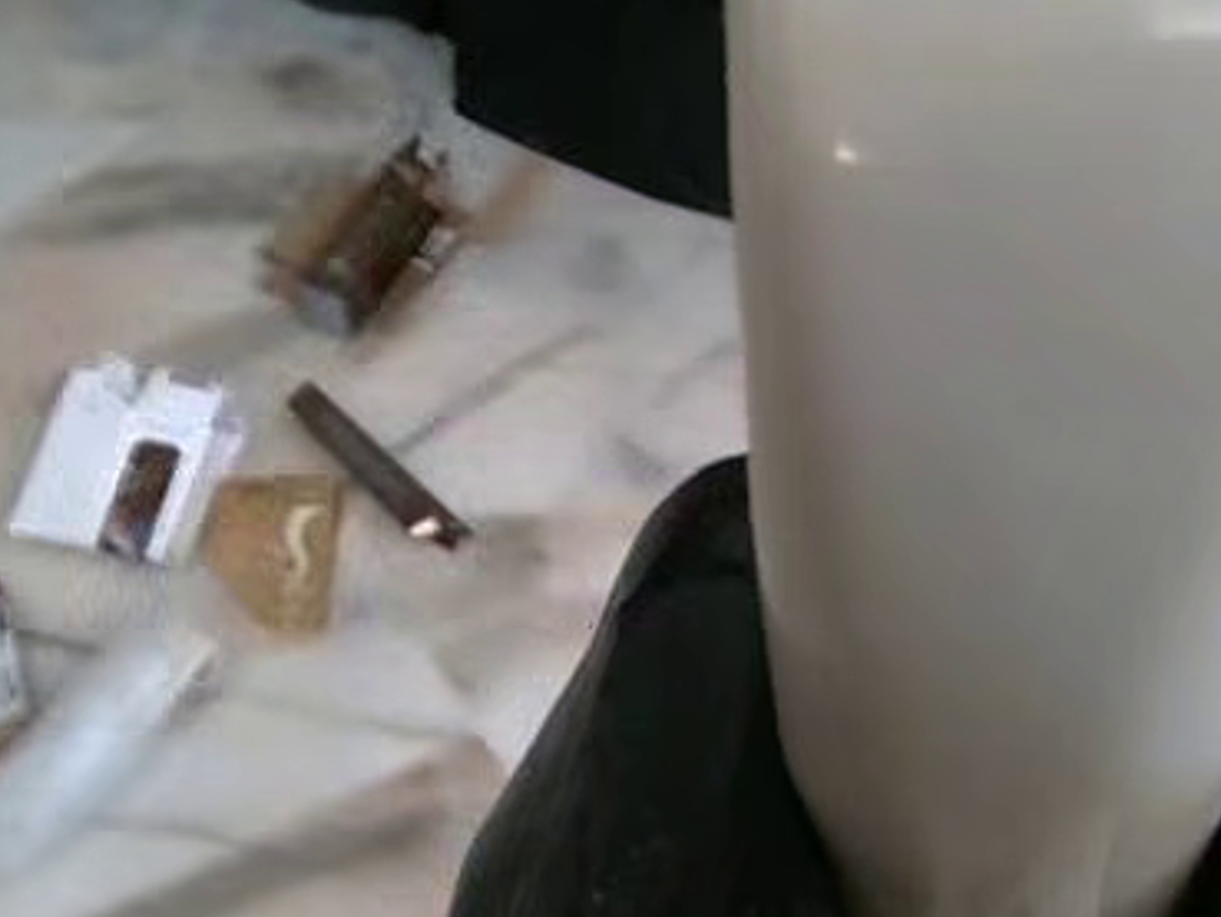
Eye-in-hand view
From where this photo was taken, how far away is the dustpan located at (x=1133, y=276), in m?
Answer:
approx. 0.064 meters
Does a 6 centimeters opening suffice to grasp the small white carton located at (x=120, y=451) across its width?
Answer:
no
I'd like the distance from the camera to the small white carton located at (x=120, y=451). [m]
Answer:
approx. 0.932 meters
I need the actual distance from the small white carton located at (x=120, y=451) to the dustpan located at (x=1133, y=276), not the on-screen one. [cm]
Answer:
approx. 100.1 centimeters
